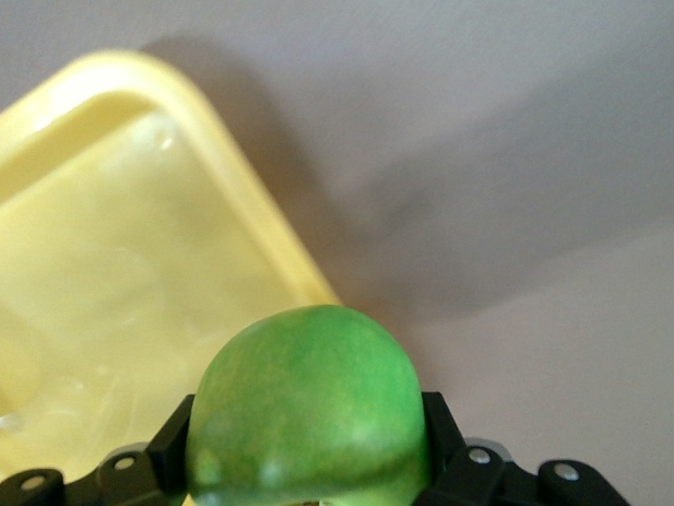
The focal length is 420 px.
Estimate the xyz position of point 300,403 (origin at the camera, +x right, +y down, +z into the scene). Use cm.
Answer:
(-1.0, 4.1, 11.4)

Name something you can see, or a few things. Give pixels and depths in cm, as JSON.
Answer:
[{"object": "apple", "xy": [307, 409], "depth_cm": 11.3}, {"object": "tray", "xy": [121, 261], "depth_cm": 22.9}]

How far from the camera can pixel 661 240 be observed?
215 millimetres

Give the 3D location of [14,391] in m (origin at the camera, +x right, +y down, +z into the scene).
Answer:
(-0.215, 0.093, 0.282)

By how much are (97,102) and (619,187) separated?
23.6 centimetres

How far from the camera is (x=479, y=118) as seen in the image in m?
0.189

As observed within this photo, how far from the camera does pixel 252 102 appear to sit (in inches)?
7.44

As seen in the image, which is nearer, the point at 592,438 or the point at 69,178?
the point at 69,178

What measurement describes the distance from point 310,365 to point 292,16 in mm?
139

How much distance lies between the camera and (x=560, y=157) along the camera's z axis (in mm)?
196

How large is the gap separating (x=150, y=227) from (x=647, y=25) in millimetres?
241

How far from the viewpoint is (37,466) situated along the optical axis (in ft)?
1.054

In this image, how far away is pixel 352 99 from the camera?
0.614ft

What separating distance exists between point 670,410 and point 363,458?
0.891 ft

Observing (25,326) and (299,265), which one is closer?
(299,265)

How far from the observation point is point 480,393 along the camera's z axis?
271mm

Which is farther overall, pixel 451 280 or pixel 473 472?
pixel 451 280

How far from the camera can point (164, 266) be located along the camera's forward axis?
9.03 inches
